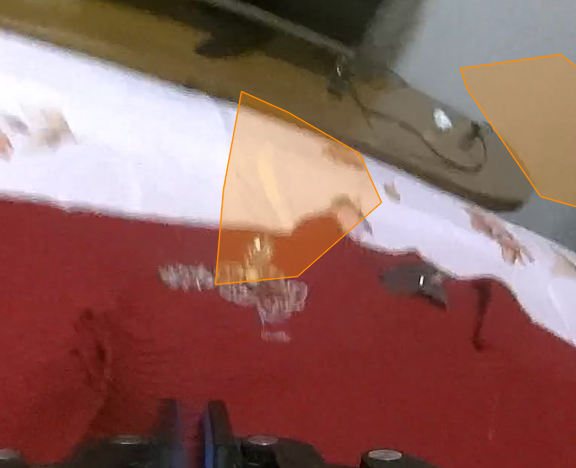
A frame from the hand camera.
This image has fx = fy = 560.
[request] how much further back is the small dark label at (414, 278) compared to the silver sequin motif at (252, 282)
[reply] 2.5 in
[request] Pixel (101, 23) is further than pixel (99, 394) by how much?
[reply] 20.2 in
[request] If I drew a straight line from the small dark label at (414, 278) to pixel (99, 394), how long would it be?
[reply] 7.0 in
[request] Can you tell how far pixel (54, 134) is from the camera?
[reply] 9.2 in
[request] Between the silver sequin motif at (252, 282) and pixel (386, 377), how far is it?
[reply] 2.5 in
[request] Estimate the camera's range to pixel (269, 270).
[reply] 8.9 in
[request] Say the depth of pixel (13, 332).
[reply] 5.6 in
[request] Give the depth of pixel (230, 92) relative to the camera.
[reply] 25.5 in
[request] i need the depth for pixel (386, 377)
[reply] 8.2 in
